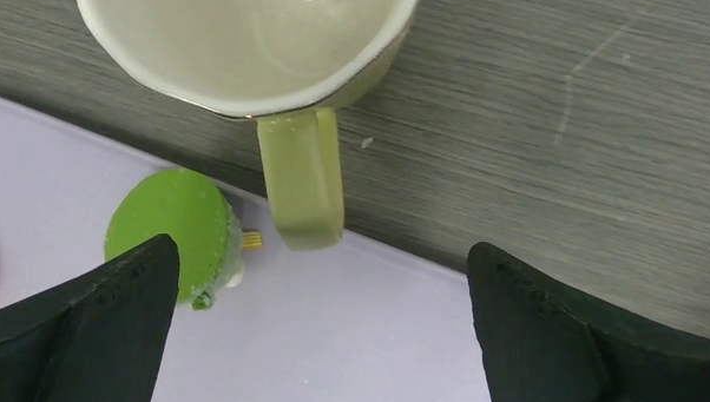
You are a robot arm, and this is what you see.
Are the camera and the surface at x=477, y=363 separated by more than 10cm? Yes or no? Yes
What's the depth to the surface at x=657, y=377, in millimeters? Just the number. 66
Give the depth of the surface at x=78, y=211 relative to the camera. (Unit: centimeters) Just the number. 23.1
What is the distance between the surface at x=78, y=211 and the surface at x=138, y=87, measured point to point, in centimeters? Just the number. 6.5
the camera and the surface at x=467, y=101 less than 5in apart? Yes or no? No
